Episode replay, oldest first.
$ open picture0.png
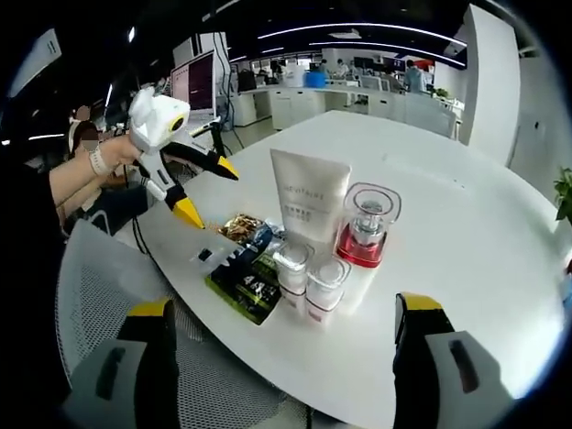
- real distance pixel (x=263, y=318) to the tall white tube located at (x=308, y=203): 16.1 centimeters
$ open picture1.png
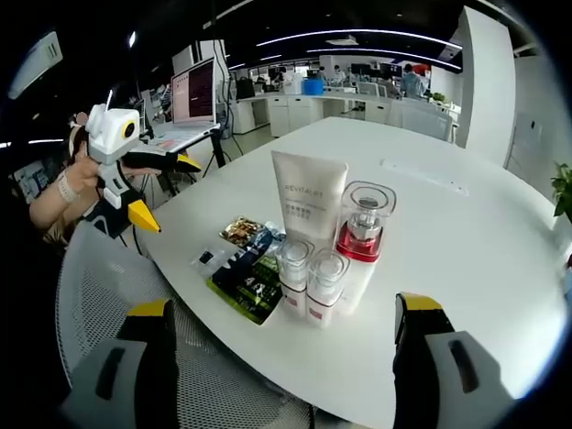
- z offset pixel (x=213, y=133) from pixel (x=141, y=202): 35.1 centimeters
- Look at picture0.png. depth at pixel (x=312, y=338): 19.2 centimeters
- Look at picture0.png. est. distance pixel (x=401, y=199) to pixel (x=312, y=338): 33.0 centimeters
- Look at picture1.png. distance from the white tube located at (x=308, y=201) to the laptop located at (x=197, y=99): 62.2 centimeters
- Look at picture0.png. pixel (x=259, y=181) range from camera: 46.2 centimeters
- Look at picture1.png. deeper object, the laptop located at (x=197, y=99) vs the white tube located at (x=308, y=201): the laptop
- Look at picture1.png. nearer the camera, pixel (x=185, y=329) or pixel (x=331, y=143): pixel (x=185, y=329)
